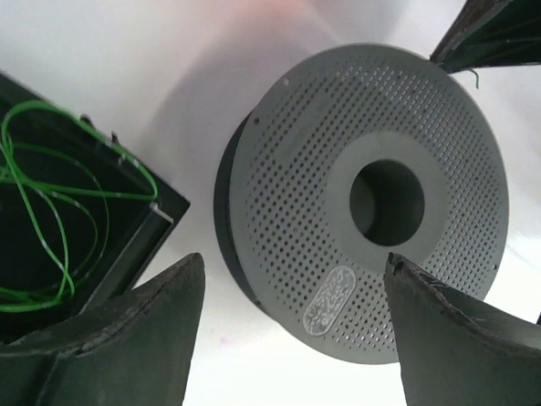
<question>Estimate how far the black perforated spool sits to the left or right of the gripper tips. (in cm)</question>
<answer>right 4.5</answer>
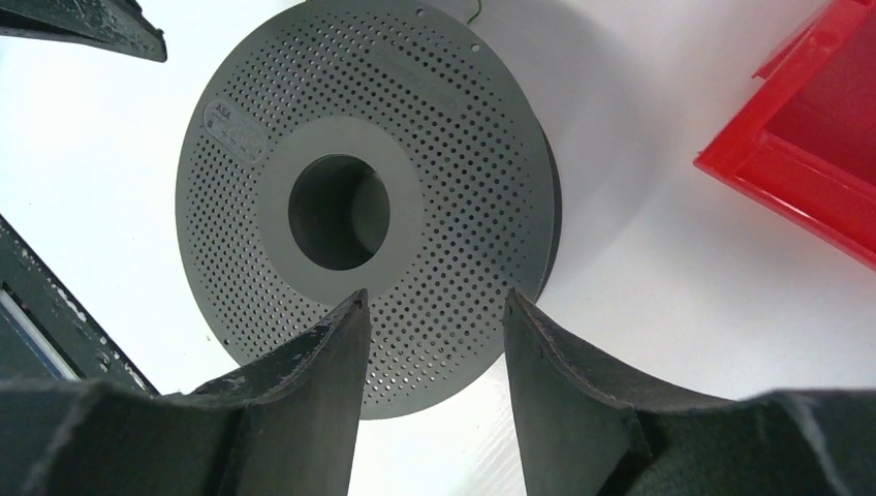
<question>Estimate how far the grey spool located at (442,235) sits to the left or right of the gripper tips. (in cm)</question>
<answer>right 0.2</answer>
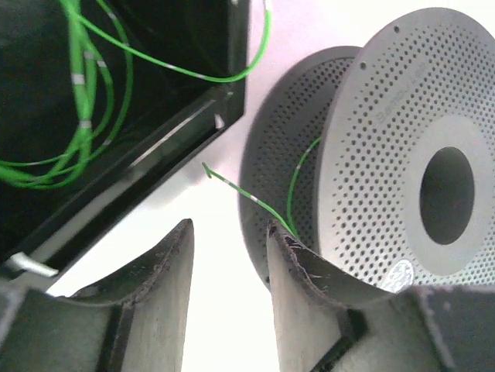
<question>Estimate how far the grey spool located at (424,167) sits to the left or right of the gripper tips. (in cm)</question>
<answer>right 9.9</answer>
